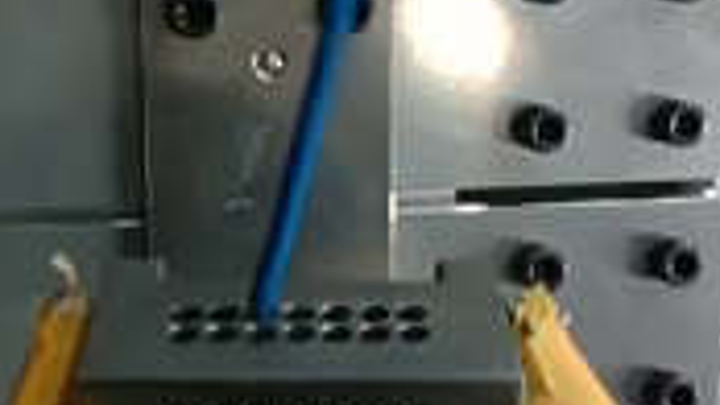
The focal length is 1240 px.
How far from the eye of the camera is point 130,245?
247 mm

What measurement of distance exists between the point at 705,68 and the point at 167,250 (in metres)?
0.119

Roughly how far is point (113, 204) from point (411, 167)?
2.42 inches

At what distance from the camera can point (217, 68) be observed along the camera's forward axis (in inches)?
9.41

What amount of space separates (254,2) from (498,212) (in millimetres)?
69

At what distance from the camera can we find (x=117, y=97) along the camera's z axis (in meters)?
0.241

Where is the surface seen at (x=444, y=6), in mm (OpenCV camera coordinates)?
(17, -40, 253)

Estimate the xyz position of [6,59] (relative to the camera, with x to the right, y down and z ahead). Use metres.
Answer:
(-0.068, -0.027, 0.235)

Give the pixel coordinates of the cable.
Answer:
[320,121]

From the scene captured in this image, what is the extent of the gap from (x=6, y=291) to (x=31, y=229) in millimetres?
13

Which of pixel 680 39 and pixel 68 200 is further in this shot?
pixel 680 39

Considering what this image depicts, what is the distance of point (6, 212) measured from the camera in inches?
9.47

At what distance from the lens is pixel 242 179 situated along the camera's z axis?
0.245 m

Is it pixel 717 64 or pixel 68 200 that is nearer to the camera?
pixel 68 200

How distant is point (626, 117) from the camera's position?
266mm

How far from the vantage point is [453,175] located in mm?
260

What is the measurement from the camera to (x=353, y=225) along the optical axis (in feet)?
0.825

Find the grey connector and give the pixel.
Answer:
[291, 361]
